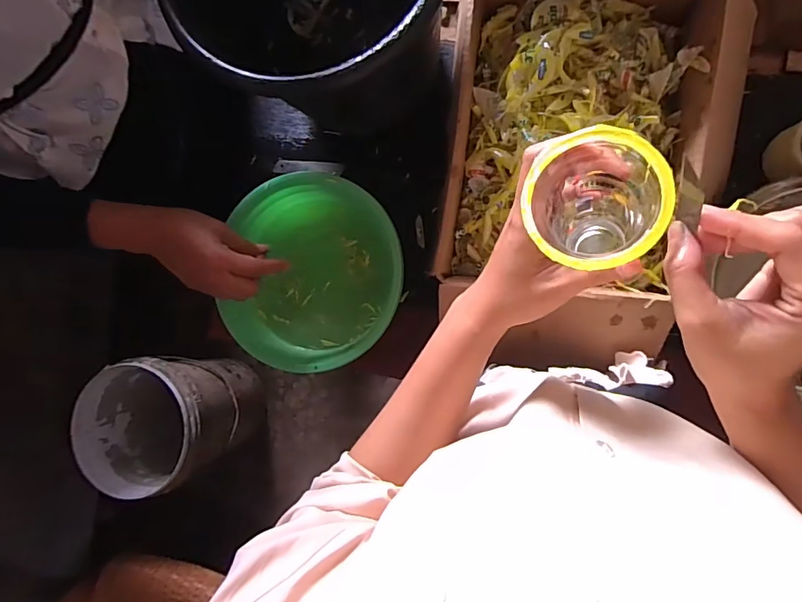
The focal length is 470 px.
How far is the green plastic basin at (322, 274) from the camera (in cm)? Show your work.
Edge pixels: (308, 171), (308, 374)
Physical size ≈ 25.1 cm
Size in the image = 374 - 171 = 203 px
Distance = focal length · physical size / size in the image = 470 · 25.1 / 203 = 58.1 cm
